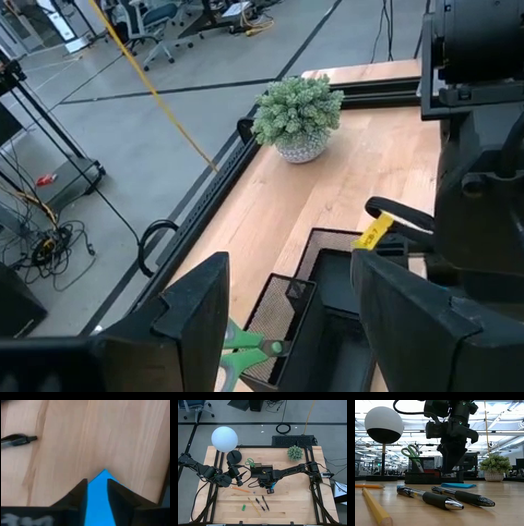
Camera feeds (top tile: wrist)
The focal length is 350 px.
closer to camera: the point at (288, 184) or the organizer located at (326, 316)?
The organizer located at (326, 316) is in front.

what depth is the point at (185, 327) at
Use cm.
I'd estimate 6.2 cm.

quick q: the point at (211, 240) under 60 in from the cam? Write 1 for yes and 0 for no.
1

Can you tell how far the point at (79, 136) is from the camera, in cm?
Looks like 370.2 cm.

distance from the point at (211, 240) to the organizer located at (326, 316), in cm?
That's roughly 26.2 cm.

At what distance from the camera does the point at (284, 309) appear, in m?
It's about 0.364 m away.

